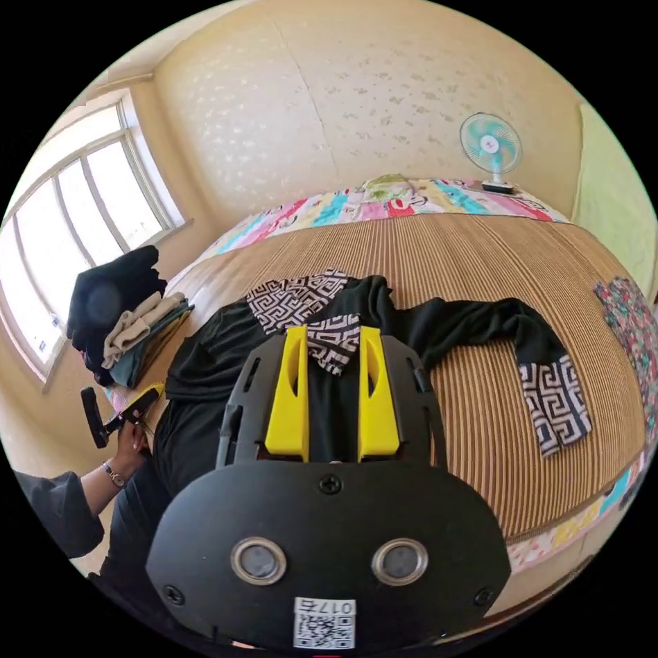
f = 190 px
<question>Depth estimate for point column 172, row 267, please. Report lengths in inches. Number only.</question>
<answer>54.5</answer>
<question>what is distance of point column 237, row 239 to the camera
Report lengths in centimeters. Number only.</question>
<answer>112.4</answer>
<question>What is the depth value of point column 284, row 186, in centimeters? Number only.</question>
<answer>136.8</answer>
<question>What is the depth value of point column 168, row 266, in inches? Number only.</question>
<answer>52.7</answer>
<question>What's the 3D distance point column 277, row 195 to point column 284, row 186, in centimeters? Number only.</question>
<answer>11.1</answer>
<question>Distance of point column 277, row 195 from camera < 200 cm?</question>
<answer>yes</answer>
